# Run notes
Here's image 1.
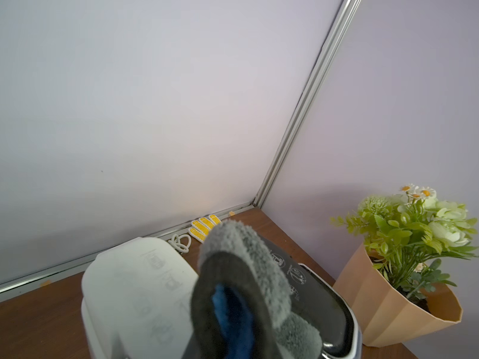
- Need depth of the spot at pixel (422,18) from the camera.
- The distance between the lens and the spot at pixel (422,18) is 439 mm.
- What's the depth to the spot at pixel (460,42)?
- From where the picture was taken, the spot at pixel (460,42) is about 411 mm away.
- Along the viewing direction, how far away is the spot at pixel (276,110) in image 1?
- Looking through the camera, the spot at pixel (276,110) in image 1 is about 582 mm away.
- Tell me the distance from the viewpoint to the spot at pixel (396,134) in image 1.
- From where the picture was taken, the spot at pixel (396,134) in image 1 is about 492 mm away.
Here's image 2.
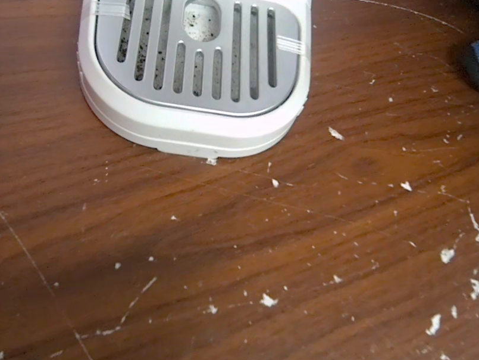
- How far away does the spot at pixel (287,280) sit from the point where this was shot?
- The spot at pixel (287,280) lies at roughly 189 mm from the camera.
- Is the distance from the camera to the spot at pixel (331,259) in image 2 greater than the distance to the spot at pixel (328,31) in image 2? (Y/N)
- N.
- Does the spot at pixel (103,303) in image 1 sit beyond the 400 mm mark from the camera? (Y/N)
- N.
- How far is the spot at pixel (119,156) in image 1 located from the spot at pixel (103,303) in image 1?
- In the real scene, the spot at pixel (119,156) in image 1 and the spot at pixel (103,303) in image 1 are separated by 253 mm, point to point.
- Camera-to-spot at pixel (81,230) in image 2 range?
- The estimated depth of the spot at pixel (81,230) in image 2 from the camera is 169 mm.
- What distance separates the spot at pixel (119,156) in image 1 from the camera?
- The spot at pixel (119,156) in image 1 appears at a camera distance of 352 mm.
